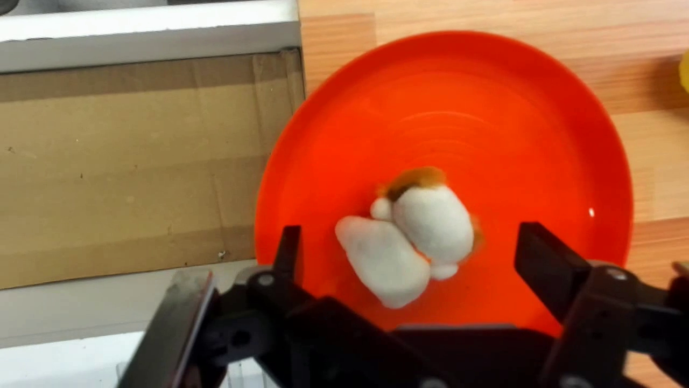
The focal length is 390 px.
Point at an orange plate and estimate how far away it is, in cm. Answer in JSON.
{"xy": [485, 118], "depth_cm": 20.7}
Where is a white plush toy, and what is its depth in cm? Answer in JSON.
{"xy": [434, 224], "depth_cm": 17.7}
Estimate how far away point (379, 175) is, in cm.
20.9
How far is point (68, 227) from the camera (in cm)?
30.0
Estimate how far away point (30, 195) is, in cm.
29.5
